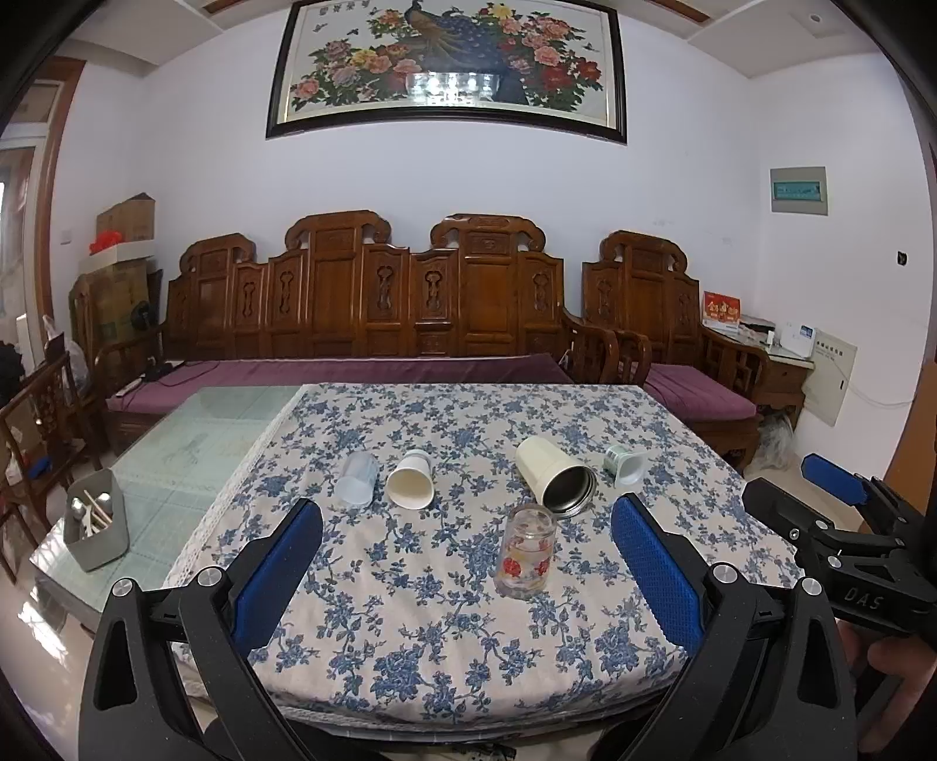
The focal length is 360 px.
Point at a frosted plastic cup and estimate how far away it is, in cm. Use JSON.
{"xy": [359, 479], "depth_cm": 49.9}
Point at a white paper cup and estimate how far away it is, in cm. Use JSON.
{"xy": [411, 477], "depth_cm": 50.2}
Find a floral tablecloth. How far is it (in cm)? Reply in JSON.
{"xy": [445, 633], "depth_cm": 32.3}
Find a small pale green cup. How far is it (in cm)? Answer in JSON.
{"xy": [627, 464], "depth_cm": 56.0}
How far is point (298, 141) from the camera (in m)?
1.28
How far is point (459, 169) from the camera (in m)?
1.41
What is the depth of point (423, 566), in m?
0.41
